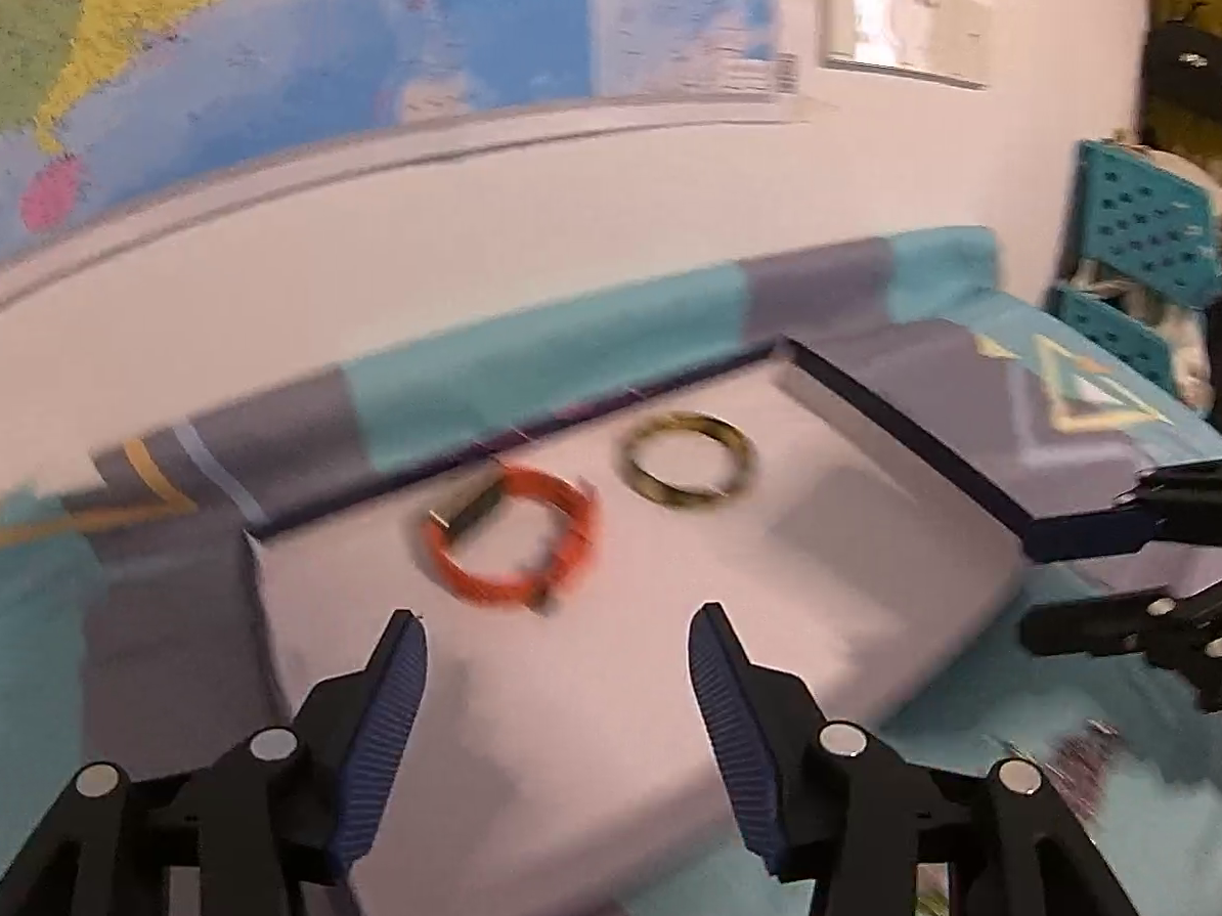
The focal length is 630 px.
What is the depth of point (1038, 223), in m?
0.582
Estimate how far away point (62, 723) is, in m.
0.190
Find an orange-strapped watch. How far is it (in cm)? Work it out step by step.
Pixel: (475, 504)
Opposite edges: (428, 516), (586, 558)
Size in the image = sqrt((586 - 428)^2 + (558 - 516)^2) = 163 px
True size: about 6.6 cm
Depth = focal length * true size / size in the image = 630 * 6.6 / 163 = 25.5 cm
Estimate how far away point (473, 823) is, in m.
0.175
